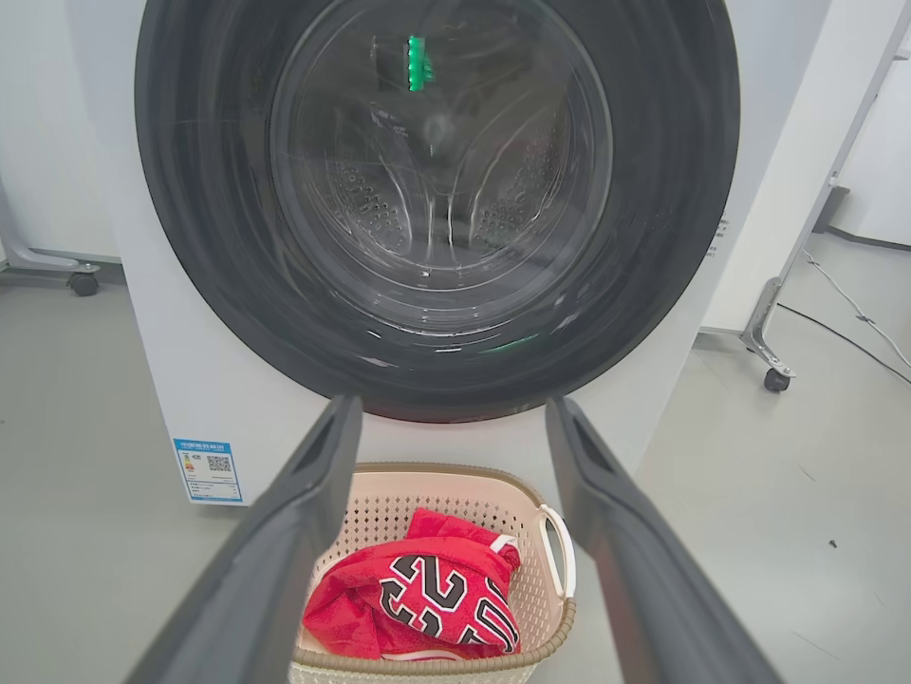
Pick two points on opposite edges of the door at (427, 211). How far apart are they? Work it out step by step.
Actual size ~ 46.9 cm
Edge pixels: (157, 211), (722, 211)
Size in pixels = 722 - 157 = 565 px
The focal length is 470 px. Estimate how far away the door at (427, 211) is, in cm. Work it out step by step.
Distance from the camera = focal length * actual size / size in pixels = 470 * 46.9 / 565 = 39.0 cm
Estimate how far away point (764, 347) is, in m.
1.129
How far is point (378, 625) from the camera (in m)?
0.476
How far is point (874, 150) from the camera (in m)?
2.481
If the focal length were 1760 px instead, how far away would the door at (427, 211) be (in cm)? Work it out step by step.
Distance from the camera = focal length * actual size / size in pixels = 1760 * 46.9 / 565 = 146.1 cm
